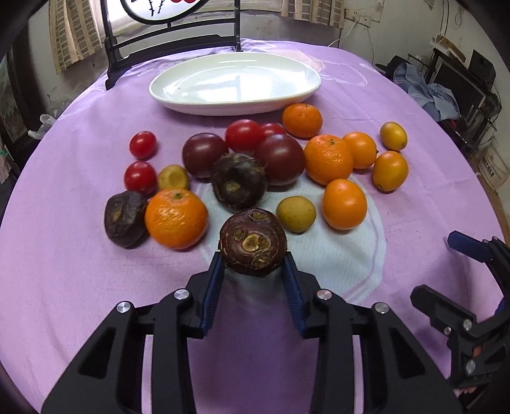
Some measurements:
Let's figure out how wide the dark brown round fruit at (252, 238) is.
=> 40 mm
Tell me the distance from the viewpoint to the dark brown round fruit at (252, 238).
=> 110 mm
